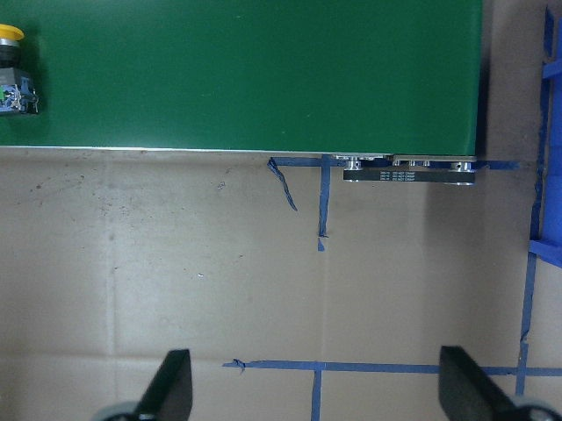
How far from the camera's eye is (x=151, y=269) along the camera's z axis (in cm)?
47.7

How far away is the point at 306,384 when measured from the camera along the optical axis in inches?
19.16

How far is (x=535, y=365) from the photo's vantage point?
18.76 inches

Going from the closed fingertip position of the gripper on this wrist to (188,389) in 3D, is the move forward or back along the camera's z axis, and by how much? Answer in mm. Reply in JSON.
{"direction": "back", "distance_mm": 18}

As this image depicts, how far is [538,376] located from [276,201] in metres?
0.37

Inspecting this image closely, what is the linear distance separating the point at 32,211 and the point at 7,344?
6.59 inches

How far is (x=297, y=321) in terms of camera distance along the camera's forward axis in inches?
18.85

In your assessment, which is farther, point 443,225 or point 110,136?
point 443,225

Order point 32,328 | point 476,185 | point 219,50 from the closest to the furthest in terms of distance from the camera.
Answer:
point 219,50
point 476,185
point 32,328

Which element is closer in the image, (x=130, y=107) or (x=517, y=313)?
(x=130, y=107)

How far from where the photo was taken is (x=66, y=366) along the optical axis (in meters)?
0.49

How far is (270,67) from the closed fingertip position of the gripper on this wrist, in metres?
0.29

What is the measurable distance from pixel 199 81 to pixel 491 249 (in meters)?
0.36

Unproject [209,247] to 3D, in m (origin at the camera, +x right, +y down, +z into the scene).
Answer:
(-0.085, 0.043, 0.472)

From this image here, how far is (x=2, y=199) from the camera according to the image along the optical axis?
18.57 inches

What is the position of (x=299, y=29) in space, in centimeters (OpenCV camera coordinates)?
(1.6, -16.9, 38.0)

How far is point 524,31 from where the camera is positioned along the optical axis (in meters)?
0.44

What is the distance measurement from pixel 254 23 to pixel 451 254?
12.83 inches

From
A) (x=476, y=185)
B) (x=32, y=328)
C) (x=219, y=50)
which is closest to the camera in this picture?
(x=219, y=50)

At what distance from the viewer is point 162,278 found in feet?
1.57

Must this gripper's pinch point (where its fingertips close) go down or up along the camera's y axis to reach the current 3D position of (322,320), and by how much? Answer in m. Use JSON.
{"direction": "down", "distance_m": 0.071}

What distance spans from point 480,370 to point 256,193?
1.172 feet

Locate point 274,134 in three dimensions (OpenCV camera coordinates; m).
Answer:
(-0.008, -0.072, 0.388)

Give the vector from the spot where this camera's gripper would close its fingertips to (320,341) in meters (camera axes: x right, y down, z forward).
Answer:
(0.033, 0.097, 0.320)

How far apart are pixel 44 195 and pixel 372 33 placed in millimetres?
398

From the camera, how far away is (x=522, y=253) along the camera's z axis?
1.520 feet

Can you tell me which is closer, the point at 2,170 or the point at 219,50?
the point at 219,50
